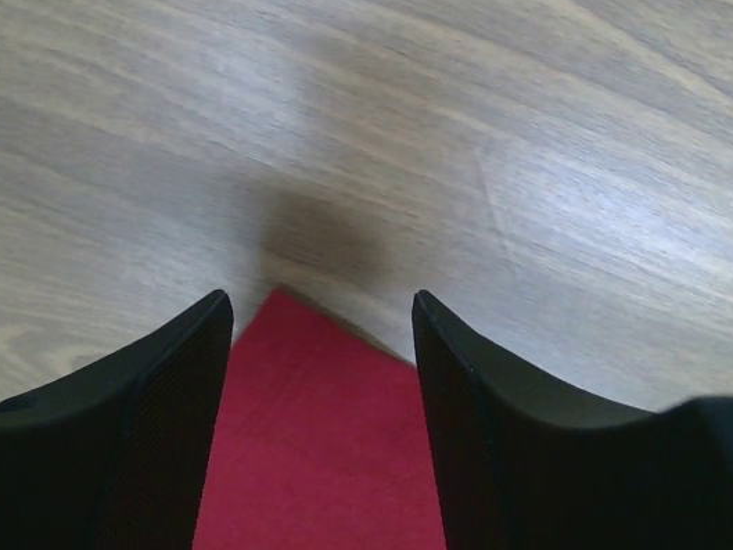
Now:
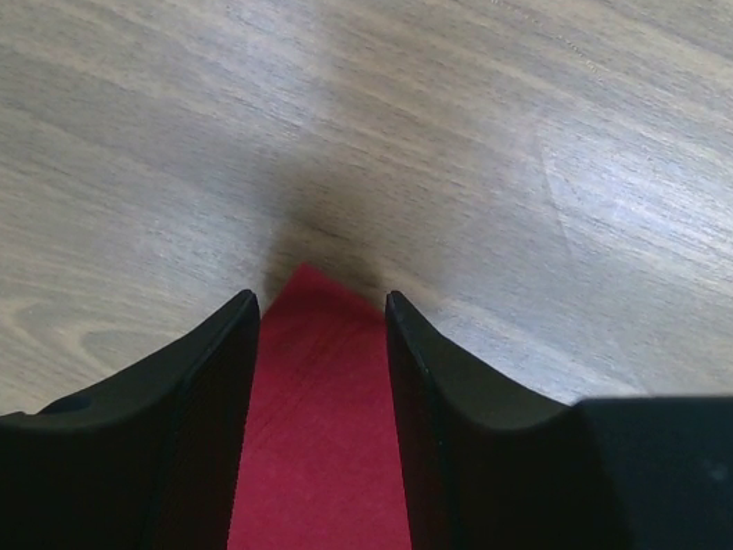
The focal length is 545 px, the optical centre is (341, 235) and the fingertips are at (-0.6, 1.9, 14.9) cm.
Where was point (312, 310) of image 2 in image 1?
[284, 331]
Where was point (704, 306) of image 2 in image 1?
[636, 320]
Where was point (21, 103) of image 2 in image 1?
[16, 147]
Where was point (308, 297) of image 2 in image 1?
[281, 318]
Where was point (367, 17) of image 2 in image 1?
[327, 70]
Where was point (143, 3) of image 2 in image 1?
[128, 59]
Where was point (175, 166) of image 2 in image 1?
[158, 203]
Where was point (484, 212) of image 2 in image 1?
[437, 240]
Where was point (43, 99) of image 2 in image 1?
[37, 144]
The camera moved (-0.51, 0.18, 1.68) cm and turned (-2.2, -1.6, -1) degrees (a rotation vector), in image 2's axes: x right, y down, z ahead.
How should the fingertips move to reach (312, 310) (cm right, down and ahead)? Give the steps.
Same point in image 1: (284, 331)
Lens distortion: small, but the parallax is too slight for a reliable depth
Depth ≈ 16.0 cm
Right of the camera = (x - centre x) · depth / focal length = (312 - 341) · 16.0 / 545 = -0.9 cm
Down from the camera = (y - centre y) · depth / focal length = (310 - 235) · 16.0 / 545 = 2.2 cm
From the fingertips = (right, down, depth) - fingertips = (-0.9, 2.2, 16.0) - (-0.6, 1.9, 14.9) = (-0.3, 0.3, 1.1) cm
Between the fingers? maybe
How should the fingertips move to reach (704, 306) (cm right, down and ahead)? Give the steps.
Same point in image 1: (636, 320)
Lens distortion: small
With the camera's turn undone = (636, 320) rotated by (2.2, 1.6, 1) degrees = (653, 305)
Shift in x = 653 - 704 = -51 px
Pixels from centre = 653 - 341 = 312 px
Depth = (focal length · move right - pixels from centre · move ahead) / shift = (545 · (-0.51) - 312 · 1.68) / (-51) = (-277.95 - 524.16) / (-51) = -802.11 / (-51) = 15.7 cm
Right of the camera ≈ 10.6 cm
Down from the camera ≈ 2.1 cm
From the fingertips = (right, down, depth) - fingertips = (10.6, 2.1, 15.7) - (-0.6, 1.9, 14.9) = (11.2, 0.2, 0.8) cm
Between the fingers? no
